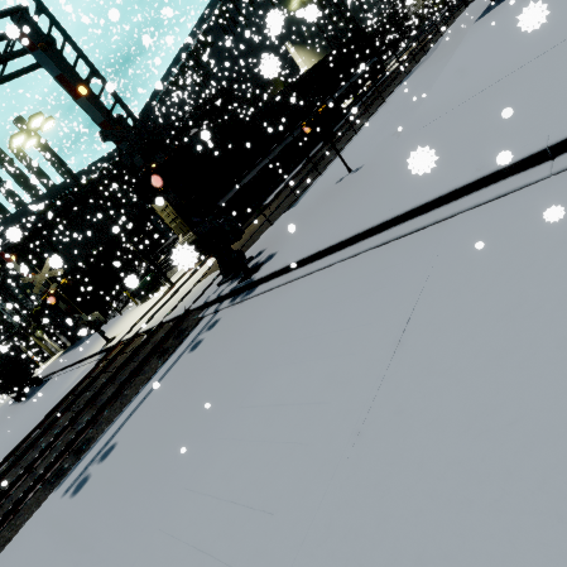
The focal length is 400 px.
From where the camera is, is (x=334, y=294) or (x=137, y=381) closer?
(x=334, y=294)

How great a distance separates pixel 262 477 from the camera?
14.2 ft

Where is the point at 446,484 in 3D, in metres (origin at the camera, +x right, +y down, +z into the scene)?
(1.19, 1.50, 3.02)

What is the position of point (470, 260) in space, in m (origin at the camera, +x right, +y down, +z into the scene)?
(2.29, -0.25, 5.39)

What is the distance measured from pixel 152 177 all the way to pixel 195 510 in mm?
7687

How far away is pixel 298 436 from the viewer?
4533 millimetres

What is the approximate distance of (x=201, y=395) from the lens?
7304 mm

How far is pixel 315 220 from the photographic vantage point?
11498mm

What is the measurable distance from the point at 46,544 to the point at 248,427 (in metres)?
4.62

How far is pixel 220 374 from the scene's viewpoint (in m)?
7.60

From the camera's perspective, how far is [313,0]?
4388 cm

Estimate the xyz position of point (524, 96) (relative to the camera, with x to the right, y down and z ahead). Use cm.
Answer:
(436, -337, 837)

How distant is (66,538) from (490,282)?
24.2 feet

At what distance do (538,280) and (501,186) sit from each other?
254 centimetres

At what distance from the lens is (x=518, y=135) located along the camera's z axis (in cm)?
700

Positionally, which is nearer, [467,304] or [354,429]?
[354,429]

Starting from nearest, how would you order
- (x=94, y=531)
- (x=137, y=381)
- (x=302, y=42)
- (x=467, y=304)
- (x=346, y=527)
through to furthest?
(x=346, y=527) < (x=467, y=304) < (x=94, y=531) < (x=137, y=381) < (x=302, y=42)

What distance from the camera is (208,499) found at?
15.0 ft

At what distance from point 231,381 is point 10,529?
6.36 meters

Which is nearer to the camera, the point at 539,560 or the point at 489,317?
the point at 539,560

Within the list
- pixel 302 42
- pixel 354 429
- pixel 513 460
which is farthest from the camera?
pixel 302 42

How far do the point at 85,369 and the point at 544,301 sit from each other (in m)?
21.2

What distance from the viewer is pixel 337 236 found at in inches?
346
